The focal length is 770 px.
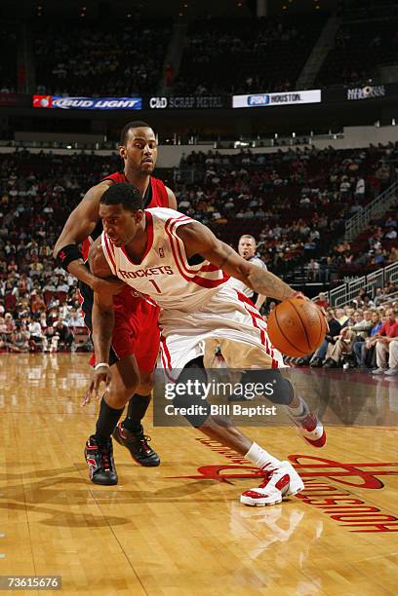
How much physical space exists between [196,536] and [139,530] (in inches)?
10.1

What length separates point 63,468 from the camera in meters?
4.57

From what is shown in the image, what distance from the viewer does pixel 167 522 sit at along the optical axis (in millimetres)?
3357

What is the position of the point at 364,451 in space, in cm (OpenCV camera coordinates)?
(112, 104, 522)

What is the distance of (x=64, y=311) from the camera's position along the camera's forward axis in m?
18.3

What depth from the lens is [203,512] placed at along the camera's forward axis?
11.6 feet

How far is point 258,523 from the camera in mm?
3303

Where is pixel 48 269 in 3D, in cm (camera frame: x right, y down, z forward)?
(-429, -82, 2186)

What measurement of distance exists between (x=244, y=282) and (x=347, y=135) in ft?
85.9

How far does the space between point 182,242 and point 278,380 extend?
1.01m

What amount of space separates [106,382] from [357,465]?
70.7 inches

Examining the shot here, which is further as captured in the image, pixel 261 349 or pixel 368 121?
pixel 368 121

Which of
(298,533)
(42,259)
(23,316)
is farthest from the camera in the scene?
(42,259)

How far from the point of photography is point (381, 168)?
2481 cm

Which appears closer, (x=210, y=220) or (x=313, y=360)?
(x=313, y=360)

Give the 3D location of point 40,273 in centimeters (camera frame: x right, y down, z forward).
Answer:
(-438, -69, 2125)

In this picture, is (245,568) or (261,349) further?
(261,349)

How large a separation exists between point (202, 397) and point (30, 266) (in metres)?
18.1

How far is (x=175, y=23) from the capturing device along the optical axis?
1316 inches

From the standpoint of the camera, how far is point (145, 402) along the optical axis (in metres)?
4.76

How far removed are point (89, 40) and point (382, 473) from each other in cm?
3182

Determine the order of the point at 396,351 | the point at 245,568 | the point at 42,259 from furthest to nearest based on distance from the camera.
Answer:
1. the point at 42,259
2. the point at 396,351
3. the point at 245,568

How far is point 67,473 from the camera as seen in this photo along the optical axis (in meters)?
4.44
